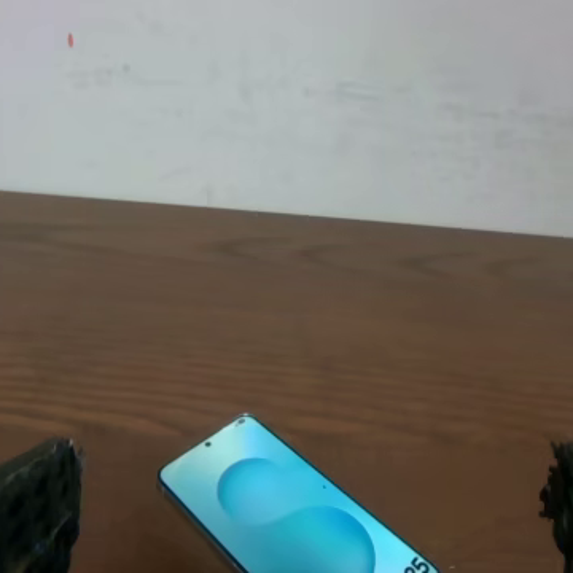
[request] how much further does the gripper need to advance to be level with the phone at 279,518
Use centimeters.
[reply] 11.3 cm
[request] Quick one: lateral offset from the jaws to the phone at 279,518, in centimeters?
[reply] 1.7 cm to the left
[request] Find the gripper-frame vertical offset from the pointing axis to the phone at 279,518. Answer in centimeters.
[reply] 14.9 cm down
